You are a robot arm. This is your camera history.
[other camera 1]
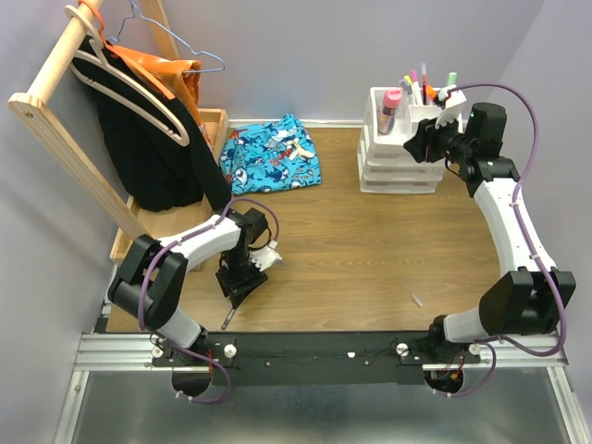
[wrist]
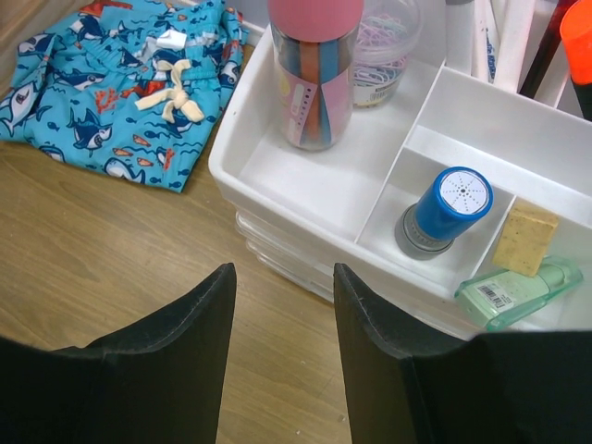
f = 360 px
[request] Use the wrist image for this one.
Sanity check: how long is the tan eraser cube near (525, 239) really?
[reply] 3.6cm.
